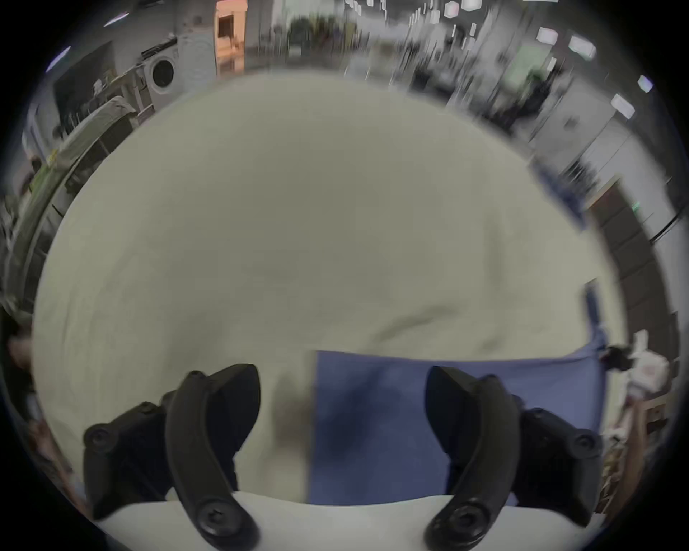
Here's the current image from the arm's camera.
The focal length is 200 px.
How far into the scene is the surface at (228, 177), counting from the camera in millimetres?
149 millimetres.
Give me the range from the camera to the surface at (434, 225). Give it in millimetres.
153 millimetres.
Which object, the surface at (341, 240) or the surface at (303, 337), has more distance to the camera?
The surface at (341, 240).
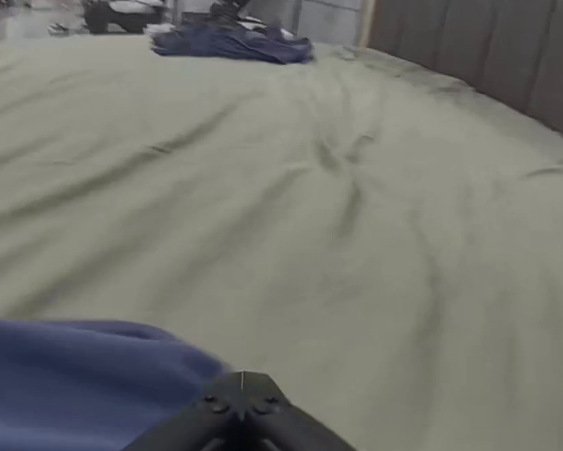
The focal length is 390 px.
How far into the scene is the surface at (31, 143), counting from the camera in millimetres?
234 millimetres.
Give me the range from the camera to the surface at (541, 437). Give it in millimetres.
140 millimetres.
Which object, the surface at (485, 102) or the surface at (379, 383), has more distance to the camera?
The surface at (485, 102).
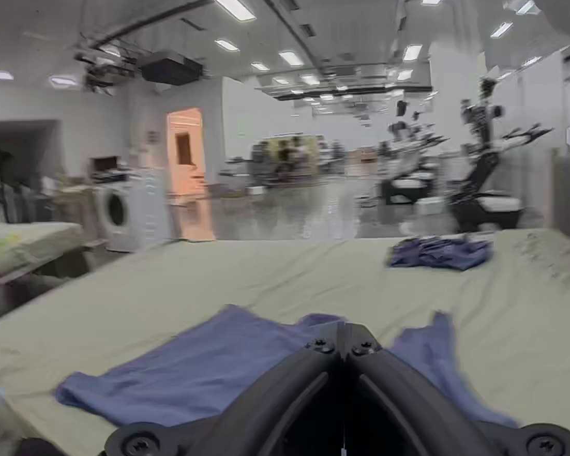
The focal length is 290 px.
How far into the scene is the surface at (296, 77), counting from the camera in millimetres?
8141 millimetres.
Give me the range from the camera to the surface at (504, 167). Give it in millimetres.
3266 millimetres.
Which object, the surface at (384, 212) or the surface at (373, 94), has more distance to the camera?
The surface at (373, 94).
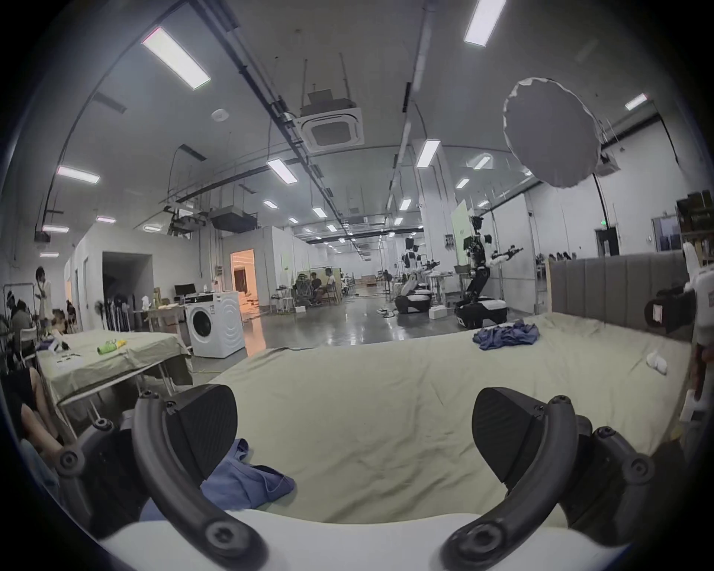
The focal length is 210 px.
How far into the scene is the surface at (223, 349), counting from the camera in millimetres?
2265 millimetres.
Give me the range from the camera to the surface at (286, 128). Give it in millimetres.
3148 millimetres.
Which object, the surface at (335, 406) or the surface at (346, 257), has more distance to the camera?
The surface at (346, 257).
